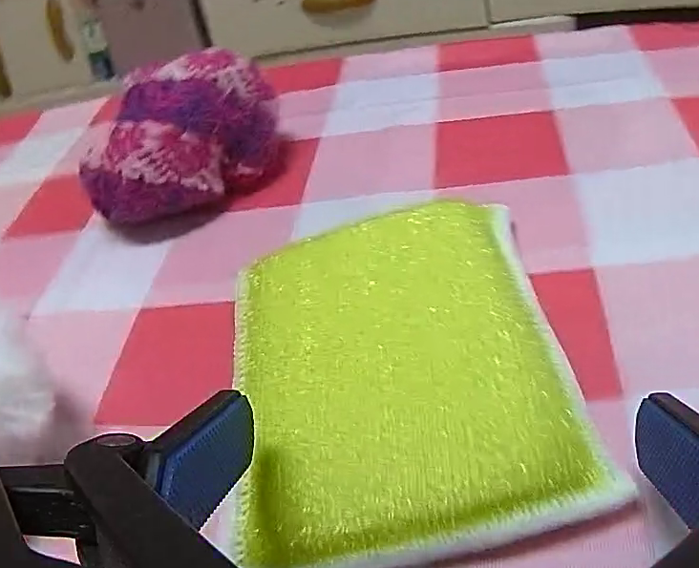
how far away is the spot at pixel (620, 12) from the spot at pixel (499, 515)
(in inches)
49.3in.

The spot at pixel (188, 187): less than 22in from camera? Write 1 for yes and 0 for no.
1

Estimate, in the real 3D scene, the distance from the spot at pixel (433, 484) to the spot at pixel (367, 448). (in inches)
0.7in.

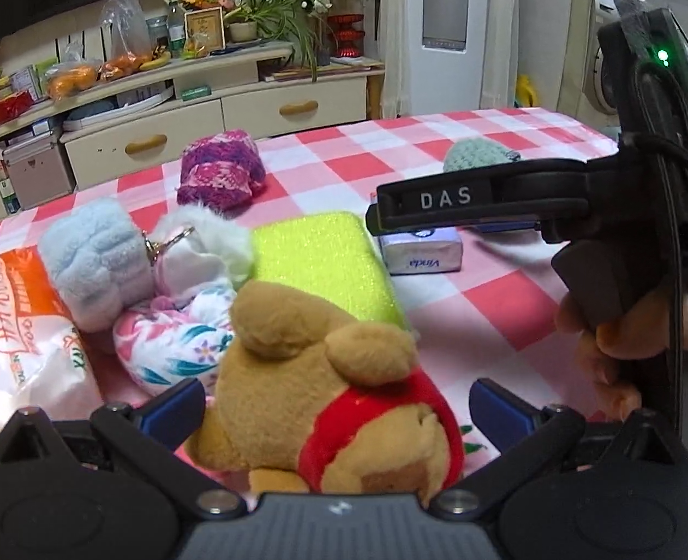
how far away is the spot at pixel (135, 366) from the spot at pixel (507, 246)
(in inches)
9.7in.

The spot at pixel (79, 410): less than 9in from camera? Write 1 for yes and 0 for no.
1

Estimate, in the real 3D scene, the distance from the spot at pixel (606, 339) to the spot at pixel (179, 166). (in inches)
16.1in.

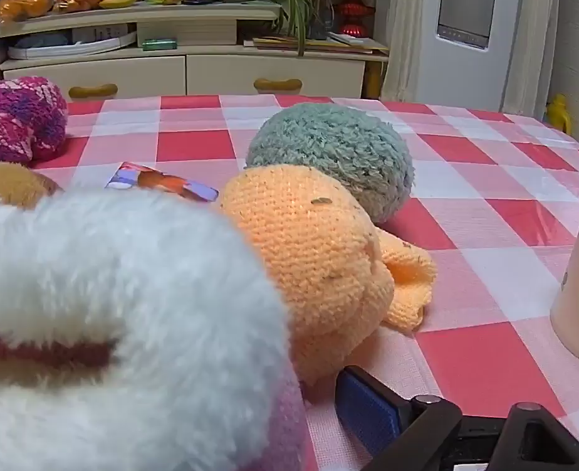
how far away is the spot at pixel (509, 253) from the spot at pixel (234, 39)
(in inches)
45.2in.

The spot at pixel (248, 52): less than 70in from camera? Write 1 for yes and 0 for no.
1

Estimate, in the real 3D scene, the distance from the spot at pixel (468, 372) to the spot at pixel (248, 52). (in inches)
46.8in.

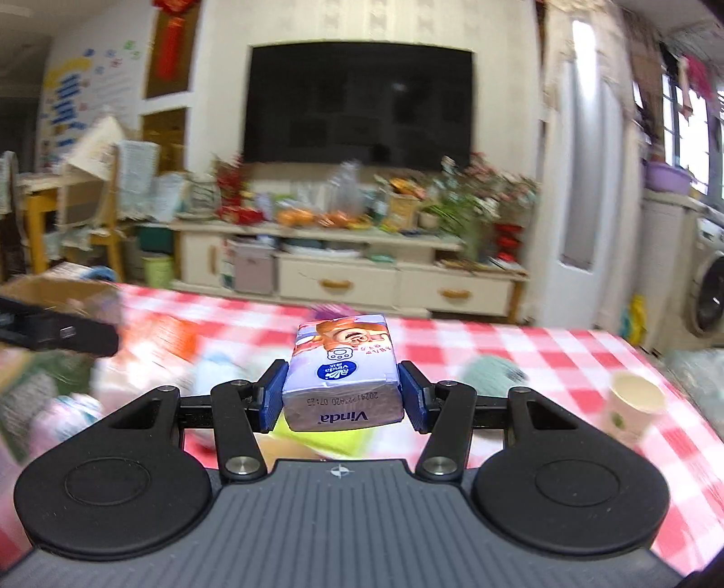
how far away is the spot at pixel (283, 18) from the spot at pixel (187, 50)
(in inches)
24.1in.

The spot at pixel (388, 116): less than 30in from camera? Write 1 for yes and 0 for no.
0

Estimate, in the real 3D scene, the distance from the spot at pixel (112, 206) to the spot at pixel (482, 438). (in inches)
69.3in.

